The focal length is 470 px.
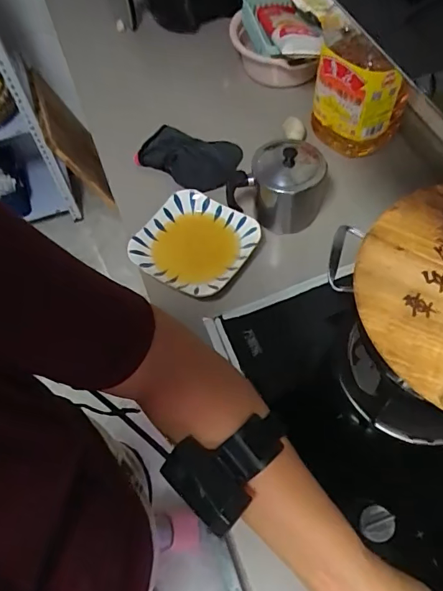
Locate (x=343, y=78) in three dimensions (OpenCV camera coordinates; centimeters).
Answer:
(20.1, -35.6, 76.7)

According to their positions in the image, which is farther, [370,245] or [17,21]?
[17,21]

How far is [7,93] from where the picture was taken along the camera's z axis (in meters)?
1.334

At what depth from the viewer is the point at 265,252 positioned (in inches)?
32.23

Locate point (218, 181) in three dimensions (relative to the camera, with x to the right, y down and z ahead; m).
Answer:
(-0.006, -0.206, 0.843)

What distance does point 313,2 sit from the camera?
2.951 ft

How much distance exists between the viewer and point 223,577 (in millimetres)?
1148

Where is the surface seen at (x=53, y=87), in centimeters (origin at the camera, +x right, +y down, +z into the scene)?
(-53.8, -66.5, 149.2)

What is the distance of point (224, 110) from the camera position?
3.829ft

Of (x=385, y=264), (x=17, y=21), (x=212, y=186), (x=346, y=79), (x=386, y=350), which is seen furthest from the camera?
(x=17, y=21)

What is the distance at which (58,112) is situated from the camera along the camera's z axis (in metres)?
1.500

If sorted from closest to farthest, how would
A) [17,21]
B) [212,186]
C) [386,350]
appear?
[386,350] < [212,186] < [17,21]

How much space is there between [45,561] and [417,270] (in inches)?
18.07

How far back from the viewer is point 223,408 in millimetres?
386

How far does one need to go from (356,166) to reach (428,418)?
1.686 ft

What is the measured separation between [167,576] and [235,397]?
3.443 ft

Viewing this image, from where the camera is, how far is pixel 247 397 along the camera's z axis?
39.1 cm

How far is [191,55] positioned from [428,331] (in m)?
0.952

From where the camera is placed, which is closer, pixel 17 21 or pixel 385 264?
pixel 385 264

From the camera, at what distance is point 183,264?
793 mm

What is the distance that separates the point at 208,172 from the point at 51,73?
34.61 inches

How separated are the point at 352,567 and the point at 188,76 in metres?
1.152

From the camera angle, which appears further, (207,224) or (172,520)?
(172,520)
